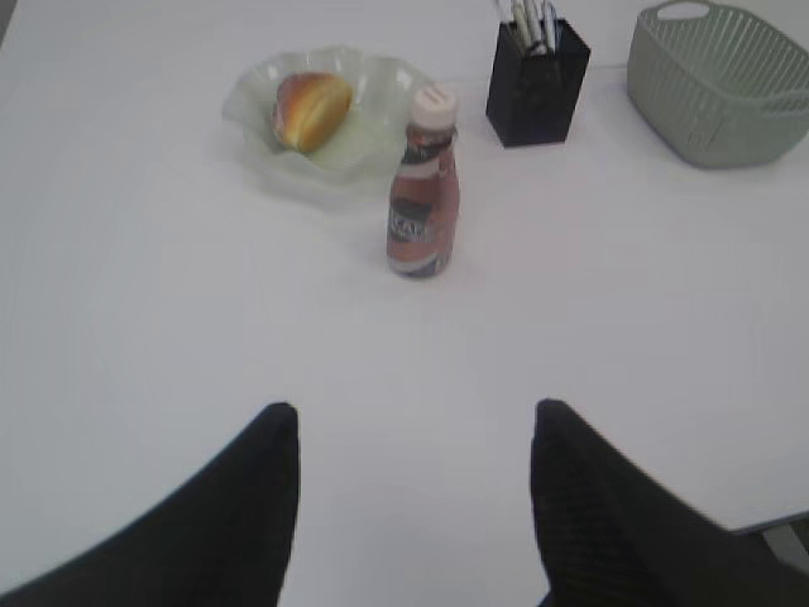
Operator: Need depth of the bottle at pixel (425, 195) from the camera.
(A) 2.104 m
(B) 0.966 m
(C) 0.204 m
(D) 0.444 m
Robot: D
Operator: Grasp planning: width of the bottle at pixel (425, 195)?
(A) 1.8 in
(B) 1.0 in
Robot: A
